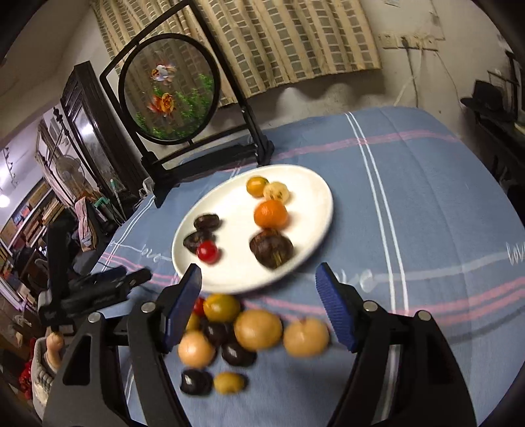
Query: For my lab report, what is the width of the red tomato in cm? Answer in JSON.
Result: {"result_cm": 3.1}
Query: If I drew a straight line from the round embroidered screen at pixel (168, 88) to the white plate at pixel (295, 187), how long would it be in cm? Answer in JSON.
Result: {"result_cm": 37.8}
